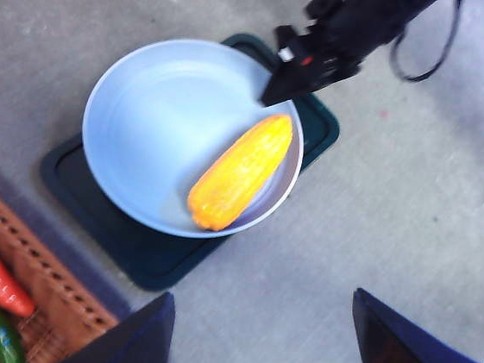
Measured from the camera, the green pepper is 28 cm away.
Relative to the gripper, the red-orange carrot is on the left.
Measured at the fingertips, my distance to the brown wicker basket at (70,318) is 23 cm.
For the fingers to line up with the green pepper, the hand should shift 19 cm left.
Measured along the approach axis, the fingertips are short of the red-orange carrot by 15 cm.
